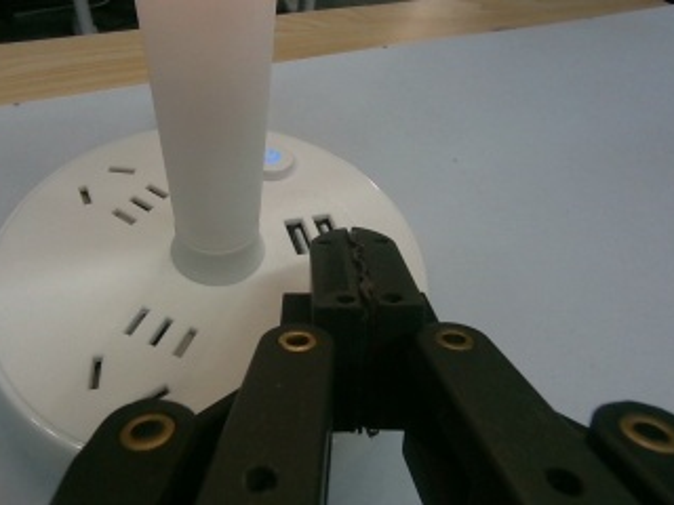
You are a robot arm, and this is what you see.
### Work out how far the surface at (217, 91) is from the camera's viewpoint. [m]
0.077 m

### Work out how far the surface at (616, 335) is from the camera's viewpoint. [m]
0.165 m

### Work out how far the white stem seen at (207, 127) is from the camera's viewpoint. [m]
0.082 m

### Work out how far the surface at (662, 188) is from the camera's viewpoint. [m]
0.228 m

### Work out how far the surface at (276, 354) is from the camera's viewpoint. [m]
0.068 m

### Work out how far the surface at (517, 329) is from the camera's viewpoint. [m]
0.160 m

